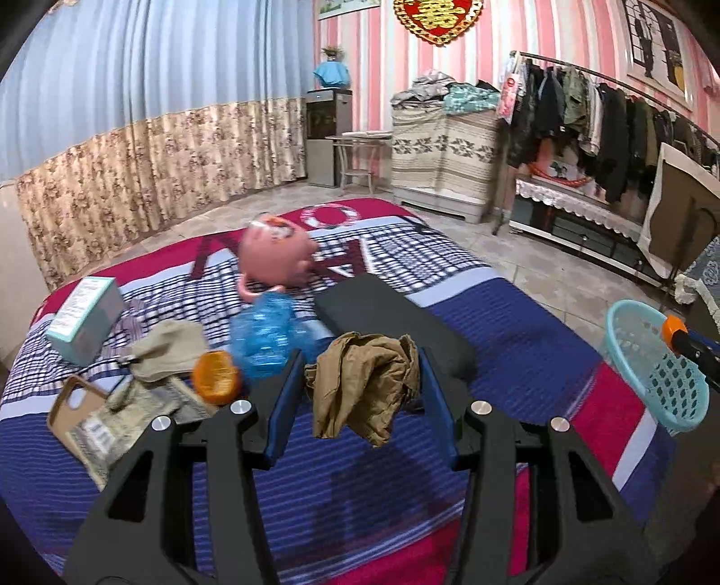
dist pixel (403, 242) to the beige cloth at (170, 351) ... 31.5 cm
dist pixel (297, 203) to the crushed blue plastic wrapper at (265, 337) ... 222.5 cm
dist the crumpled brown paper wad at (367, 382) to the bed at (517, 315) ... 23.1 cm
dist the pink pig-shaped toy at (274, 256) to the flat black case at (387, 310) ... 12.4 cm
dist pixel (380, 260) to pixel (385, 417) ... 26.6 cm
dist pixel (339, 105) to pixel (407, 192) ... 117.7 cm
